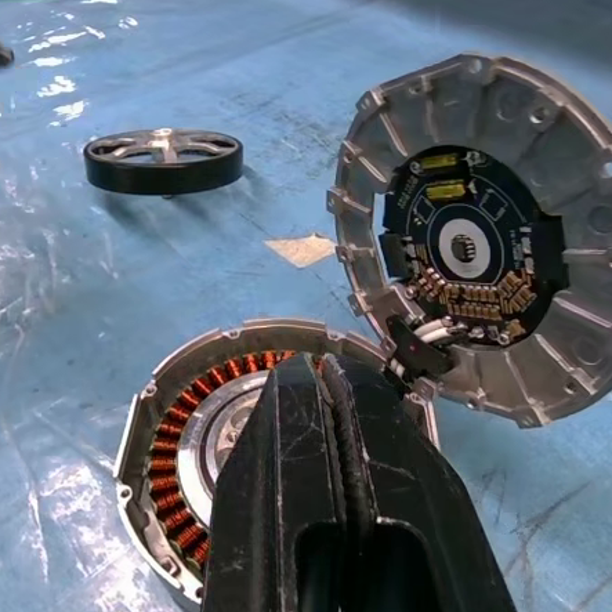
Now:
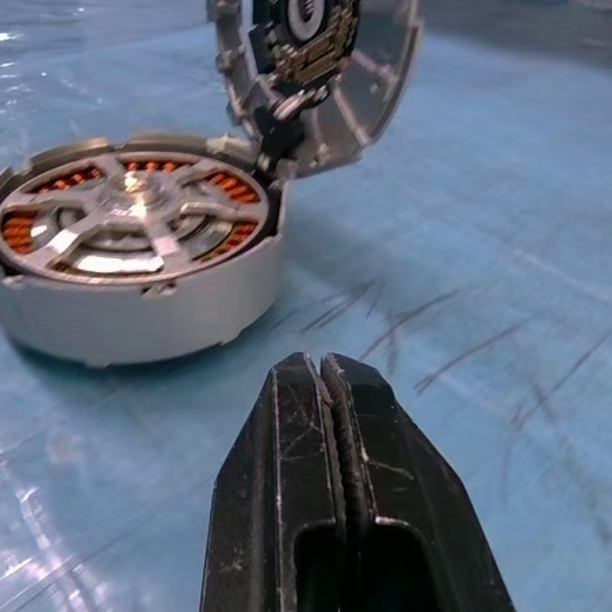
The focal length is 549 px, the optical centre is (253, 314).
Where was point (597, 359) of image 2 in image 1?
out of view
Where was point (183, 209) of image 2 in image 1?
hidden
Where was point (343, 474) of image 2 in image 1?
on the gripper
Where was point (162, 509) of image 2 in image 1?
out of view
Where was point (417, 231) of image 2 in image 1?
hidden
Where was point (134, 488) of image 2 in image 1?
out of view
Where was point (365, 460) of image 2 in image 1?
on the gripper
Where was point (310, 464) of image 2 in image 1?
on the gripper
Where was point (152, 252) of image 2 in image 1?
hidden
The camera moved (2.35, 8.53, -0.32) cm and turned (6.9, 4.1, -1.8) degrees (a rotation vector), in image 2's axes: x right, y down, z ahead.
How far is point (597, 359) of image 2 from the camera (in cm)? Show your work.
In image 1: out of view, so can't triangulate
Depth ≈ 15.3 cm
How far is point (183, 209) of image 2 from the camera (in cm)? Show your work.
In image 1: hidden, so can't triangulate
Depth ≈ 15.4 cm
